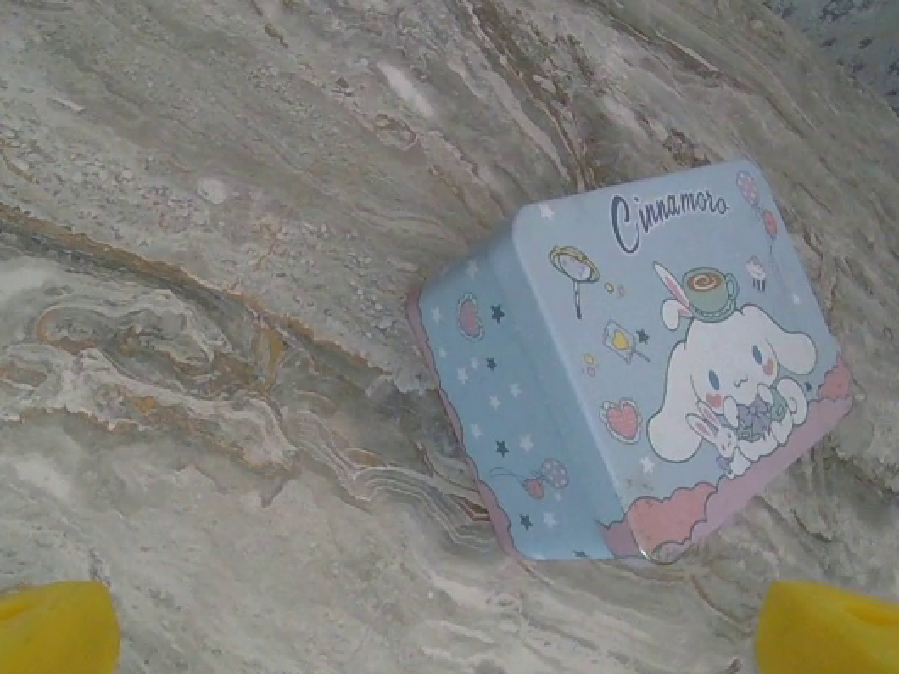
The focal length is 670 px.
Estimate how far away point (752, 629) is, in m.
0.35
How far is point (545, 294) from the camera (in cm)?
21.8
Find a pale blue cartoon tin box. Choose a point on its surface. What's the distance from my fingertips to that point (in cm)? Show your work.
Where the fingertips would meet: at (427, 615), depth ~ 9.3 cm
Pale blue cartoon tin box: at (638, 386), depth ~ 23.4 cm
Ahead = object depth - fingertip depth = 23.4 - 9.3 = 14.1 cm
Right of the fingertips ~ 7.7 cm
Down from the fingertips ~ -2.8 cm
Total distance = sqrt(ahead**2 + right**2 + down**2) = sqrt(14.1**2 + 7.7**2 + (-2.8)**2) = 16.3 cm
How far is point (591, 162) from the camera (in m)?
0.37
